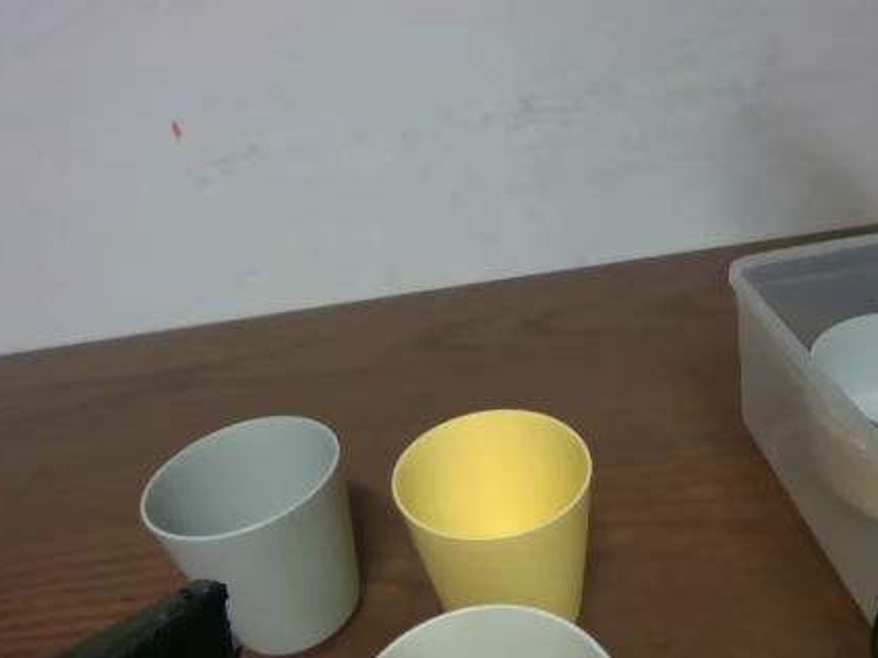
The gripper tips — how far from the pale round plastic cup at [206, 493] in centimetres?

24.4 cm, roughly.

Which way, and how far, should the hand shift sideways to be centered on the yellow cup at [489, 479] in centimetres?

For the yellow cup at [489, 479]: 2.2 cm to the left.

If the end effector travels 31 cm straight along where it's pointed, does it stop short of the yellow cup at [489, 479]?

No

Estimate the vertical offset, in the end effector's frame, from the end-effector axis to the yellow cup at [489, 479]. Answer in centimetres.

In the gripper's own frame, the vertical correction needed to align with the yellow cup at [489, 479] is 10.2 cm down.

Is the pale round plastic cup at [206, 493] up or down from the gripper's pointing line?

In the end effector's frame, the vertical direction toward the pale round plastic cup at [206, 493] is down.

